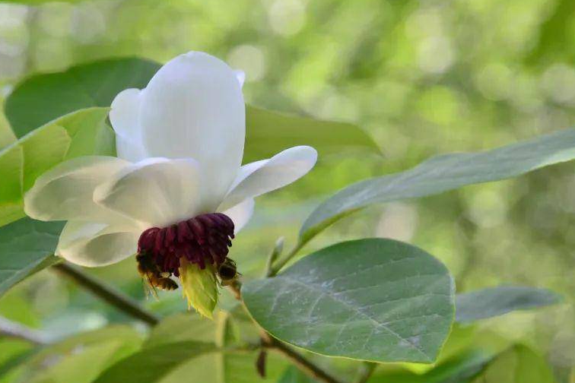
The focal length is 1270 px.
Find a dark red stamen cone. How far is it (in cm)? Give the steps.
Pixel: (189, 242)
Opposite edges: (138, 253), (234, 232)
Span in pixels = sqrt((234 - 138)^2 + (253 - 232)^2) = 98 px
True span: about 2.3 cm
Distance from the camera = focal length * true span / span in pixels = 1270 * 2.3 / 98 = 29.8 cm
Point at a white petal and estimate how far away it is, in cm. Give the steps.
Pixel: (196, 117)
Opposite edges: (175, 58), (221, 197)
Span in pixels = sqrt((221 - 175)^2 + (197 - 58)^2) = 146 px
True span: about 3.4 cm
Distance from the camera = focal length * true span / span in pixels = 1270 * 3.4 / 146 = 29.6 cm
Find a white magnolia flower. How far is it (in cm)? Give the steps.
Pixel: (165, 175)
Opposite edges: (59, 244), (244, 123)
Span in pixels = sqrt((244 - 59)^2 + (244 - 123)^2) = 221 px
True span: about 5.1 cm
Distance from the camera = focal length * true span / span in pixels = 1270 * 5.1 / 221 = 29.3 cm
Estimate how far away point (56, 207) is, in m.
0.289
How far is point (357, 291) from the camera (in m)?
0.292
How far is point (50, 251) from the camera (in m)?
0.310
